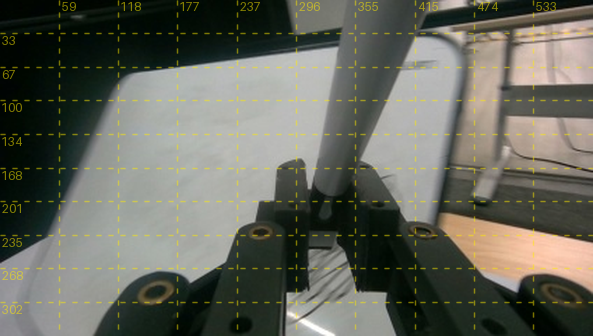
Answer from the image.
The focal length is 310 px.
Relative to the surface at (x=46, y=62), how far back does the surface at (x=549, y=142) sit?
0.879 m.
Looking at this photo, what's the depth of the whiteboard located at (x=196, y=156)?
0.250 m.
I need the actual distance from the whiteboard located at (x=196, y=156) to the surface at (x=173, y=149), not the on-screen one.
0.035 m.
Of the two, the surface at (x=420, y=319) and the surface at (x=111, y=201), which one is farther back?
The surface at (x=111, y=201).
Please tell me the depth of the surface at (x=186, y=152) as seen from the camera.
0.259 m.
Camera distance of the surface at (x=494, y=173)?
1.343 m.
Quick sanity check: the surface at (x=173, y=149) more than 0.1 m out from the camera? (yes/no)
Yes.
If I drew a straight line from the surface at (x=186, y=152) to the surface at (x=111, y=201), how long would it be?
0.111 m.
